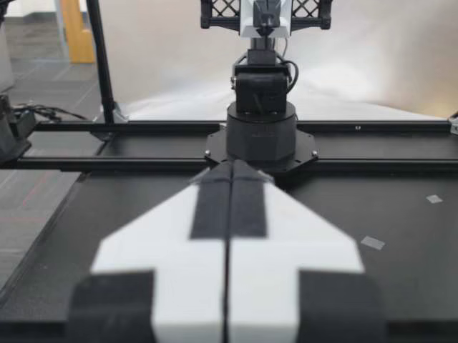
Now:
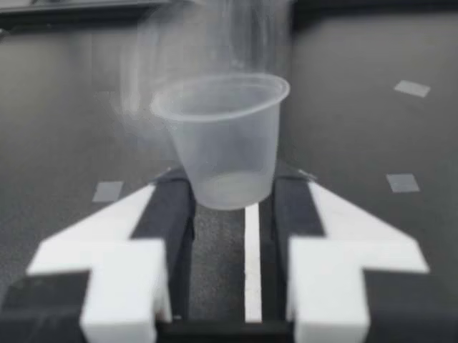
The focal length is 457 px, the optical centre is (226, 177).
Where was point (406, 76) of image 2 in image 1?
[369, 229]
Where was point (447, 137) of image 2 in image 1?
[390, 276]
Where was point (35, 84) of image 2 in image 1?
[118, 222]
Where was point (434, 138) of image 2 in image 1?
[382, 276]
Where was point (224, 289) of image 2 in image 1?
out of view
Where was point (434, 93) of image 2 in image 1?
[386, 243]
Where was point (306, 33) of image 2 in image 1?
[303, 191]
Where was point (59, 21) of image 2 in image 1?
[127, 169]
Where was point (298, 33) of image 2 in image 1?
[298, 190]
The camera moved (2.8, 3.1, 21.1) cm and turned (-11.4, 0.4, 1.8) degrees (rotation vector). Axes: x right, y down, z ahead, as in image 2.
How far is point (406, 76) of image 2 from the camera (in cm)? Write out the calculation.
Match in image 1: (369, 229)
Lens distortion: small
Without the rotation = (369, 229) rotated by (11.4, -0.4, -1.8) degrees = (365, 133)
Disparity in y = 133 - 76 = 57 px
Pixels from centre = 133 - 177 = -44 px
Depth = (focal length * move down - pixels from centre * move ahead) / disparity = (457 * 3.1 - (-44) * 21.1) / 57 = (1416.7 - (-928.4)) / 57 = 2345.1 / 57 = 41.1 cm
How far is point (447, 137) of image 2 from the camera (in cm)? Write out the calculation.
Match in image 1: (390, 276)
Lens distortion: small
Without the rotation = (390, 276) rotated by (11.4, -0.4, -1.8) degrees = (384, 178)
Disparity in x = 384 - 447 = -63 px
Pixels from centre = 384 - 226 = 158 px
Depth = (focal length * move right - pixels from centre * move ahead) / disparity = (457 * 2.8 - 158 * 21.1) / (-63) = (1279.6 - 3333.8) / (-63) = -2054.2 / (-63) = 32.6 cm
